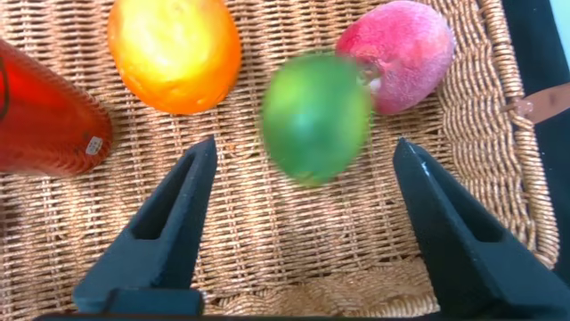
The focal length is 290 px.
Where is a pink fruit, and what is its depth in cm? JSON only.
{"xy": [398, 39], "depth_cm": 16.9}
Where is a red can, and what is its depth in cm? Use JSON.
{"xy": [56, 129], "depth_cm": 13.6}
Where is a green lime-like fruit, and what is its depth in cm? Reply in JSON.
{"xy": [317, 99], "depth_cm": 15.2}
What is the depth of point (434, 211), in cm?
9.3
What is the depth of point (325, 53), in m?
0.219
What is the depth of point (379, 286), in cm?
18.1
